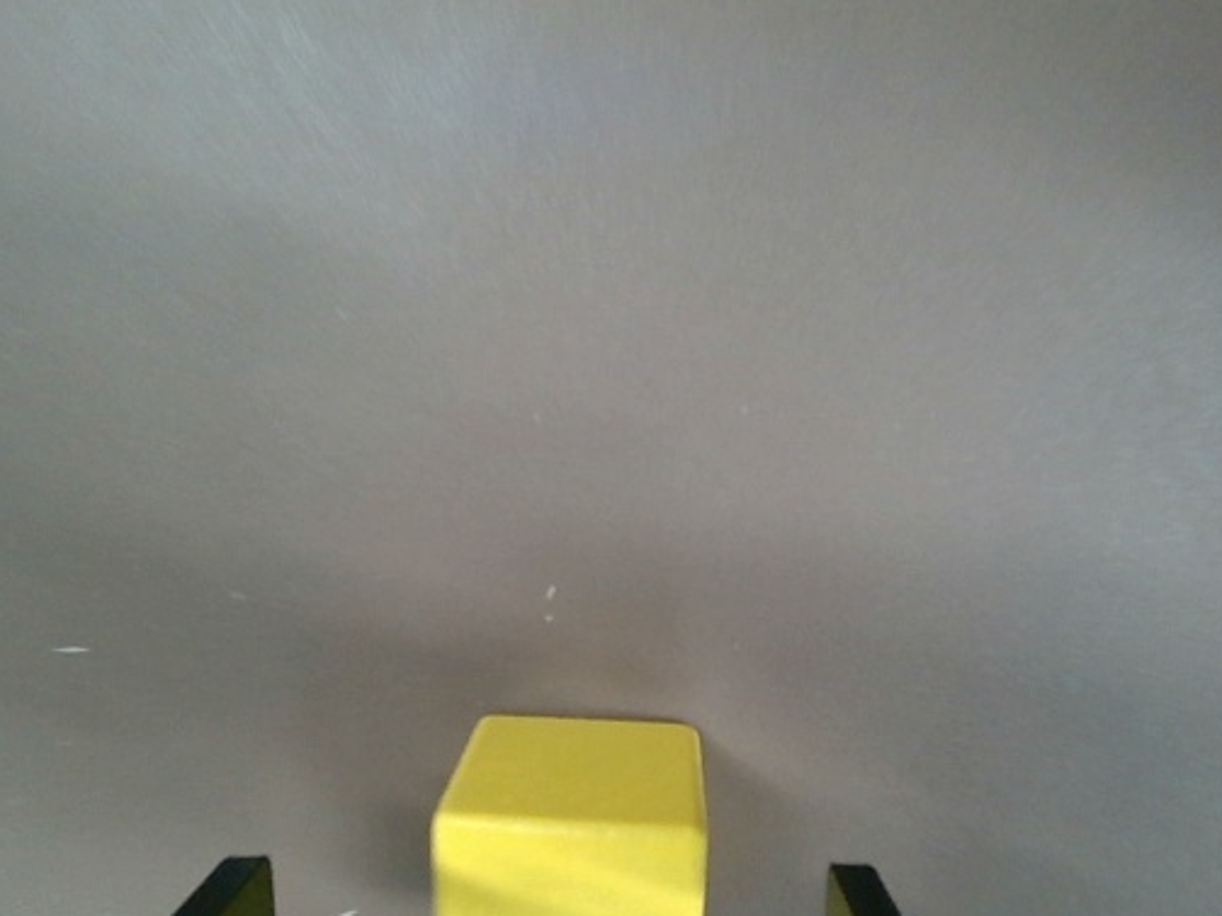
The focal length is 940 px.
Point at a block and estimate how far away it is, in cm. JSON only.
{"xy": [569, 827], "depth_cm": 16.3}
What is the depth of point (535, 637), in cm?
20.5
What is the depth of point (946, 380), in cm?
19.0
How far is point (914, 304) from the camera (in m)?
0.19
